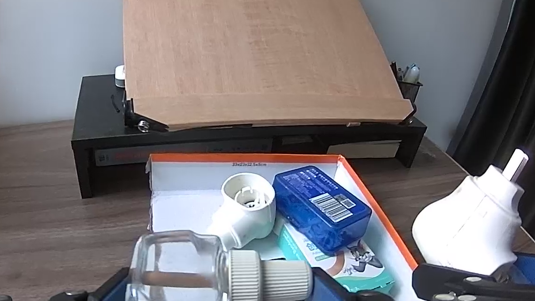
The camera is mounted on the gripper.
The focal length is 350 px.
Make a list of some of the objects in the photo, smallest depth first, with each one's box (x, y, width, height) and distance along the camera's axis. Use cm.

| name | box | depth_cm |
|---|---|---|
| blue box | [273, 166, 99, 88] | 29.2 |
| teal and white box | [273, 215, 121, 78] | 29.4 |
| white plastic pipe fitting | [206, 173, 70, 78] | 31.1 |

